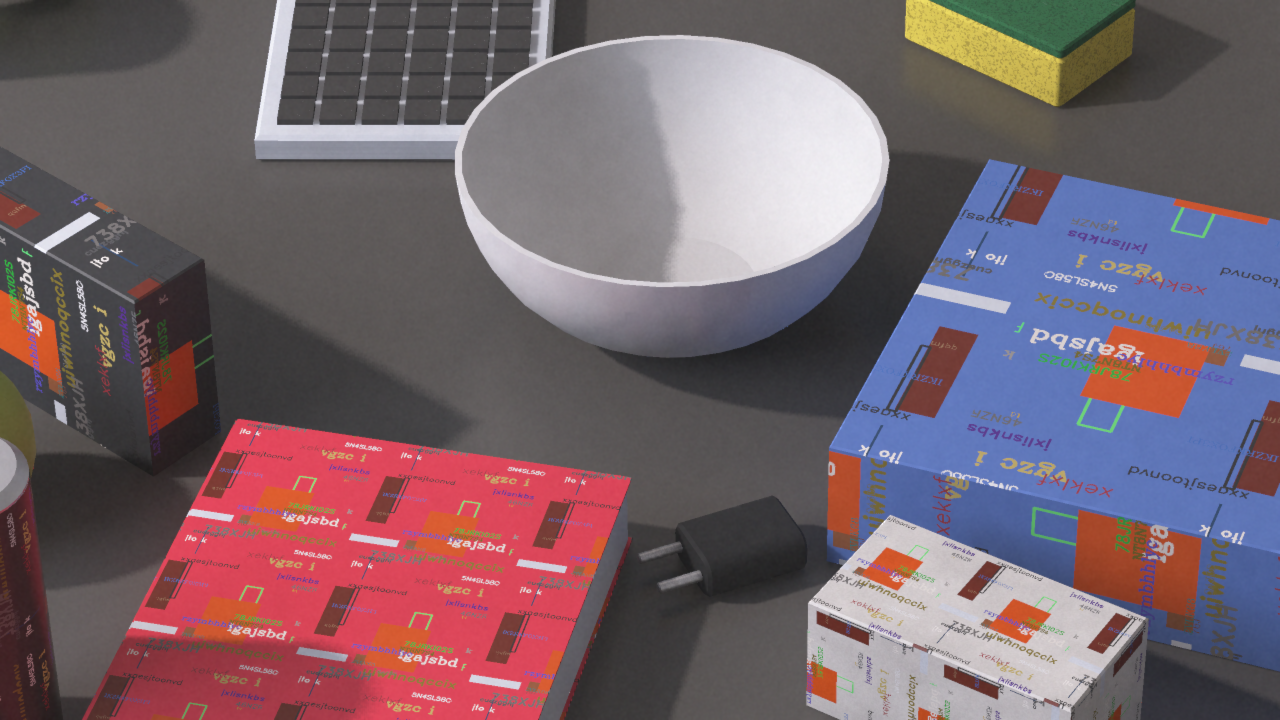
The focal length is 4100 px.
[request] At what distance from the camera does the bowl at (x=671, y=190) appear?
(A) 2.94 m
(B) 1.80 m
[reply] B
[request] What's the camera's distance to the plug at (x=734, y=547)?
(A) 1.60 m
(B) 0.88 m
(C) 0.48 m
[reply] A
[request] How far away does the box at (x=965, y=639) sit from the point where this was shot?
(A) 2.41 m
(B) 1.51 m
(C) 0.94 m
[reply] B
